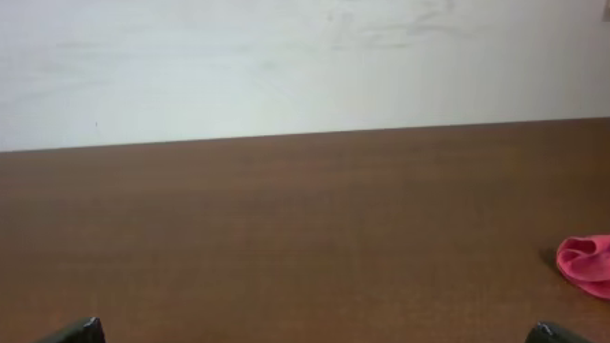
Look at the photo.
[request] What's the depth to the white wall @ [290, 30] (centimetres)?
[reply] approx. 57.3 cm
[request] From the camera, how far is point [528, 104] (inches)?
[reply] approx. 23.5 in
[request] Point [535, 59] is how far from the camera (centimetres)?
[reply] approx. 57.0 cm
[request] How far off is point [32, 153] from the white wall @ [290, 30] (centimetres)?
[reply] approx. 42.0 cm
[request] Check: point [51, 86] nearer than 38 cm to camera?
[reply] nope
